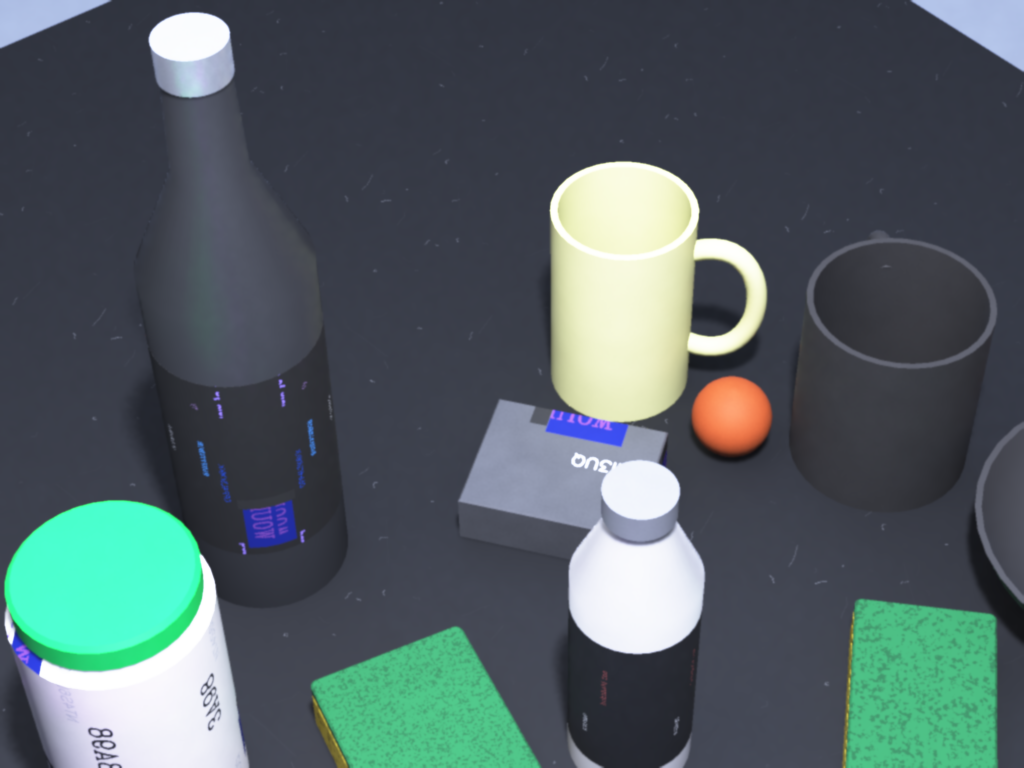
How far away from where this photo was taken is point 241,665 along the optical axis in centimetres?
93.7

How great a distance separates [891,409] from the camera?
3.092 ft

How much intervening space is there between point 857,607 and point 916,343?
163 millimetres

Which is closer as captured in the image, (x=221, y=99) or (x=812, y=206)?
(x=221, y=99)

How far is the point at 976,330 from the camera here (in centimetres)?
97.7

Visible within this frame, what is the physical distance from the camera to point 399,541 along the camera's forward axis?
98.6 cm

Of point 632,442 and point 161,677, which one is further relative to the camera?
point 632,442

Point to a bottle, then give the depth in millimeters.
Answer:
(634, 627), 802 millimeters

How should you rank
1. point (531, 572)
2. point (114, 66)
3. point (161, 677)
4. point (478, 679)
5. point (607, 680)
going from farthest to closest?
point (114, 66) → point (531, 572) → point (478, 679) → point (607, 680) → point (161, 677)

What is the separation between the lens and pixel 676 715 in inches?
33.71

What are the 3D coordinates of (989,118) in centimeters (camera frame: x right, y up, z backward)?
(28.2, 15.7, -120.4)

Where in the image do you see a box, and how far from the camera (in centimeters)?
(546,476), 97.8 centimeters

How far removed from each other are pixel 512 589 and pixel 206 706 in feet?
0.655

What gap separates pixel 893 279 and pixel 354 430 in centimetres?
28.0

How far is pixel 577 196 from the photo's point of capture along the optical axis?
100.8 cm

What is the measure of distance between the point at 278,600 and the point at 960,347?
0.352 meters

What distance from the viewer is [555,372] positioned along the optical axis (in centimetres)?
104.6

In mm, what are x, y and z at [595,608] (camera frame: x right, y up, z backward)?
(33, -89, -805)

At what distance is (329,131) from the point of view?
1.204 metres
